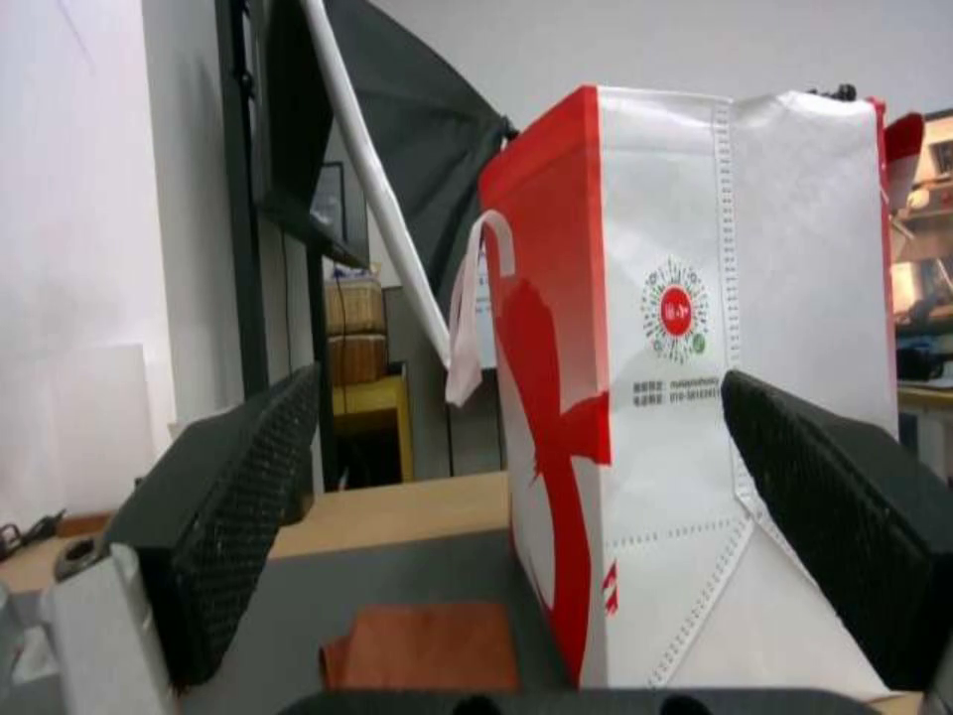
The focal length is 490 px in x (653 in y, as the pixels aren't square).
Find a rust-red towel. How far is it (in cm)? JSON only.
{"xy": [426, 645], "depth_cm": 35.2}
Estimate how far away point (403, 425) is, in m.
2.762
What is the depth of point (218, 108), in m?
1.095
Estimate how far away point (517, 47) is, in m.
2.702
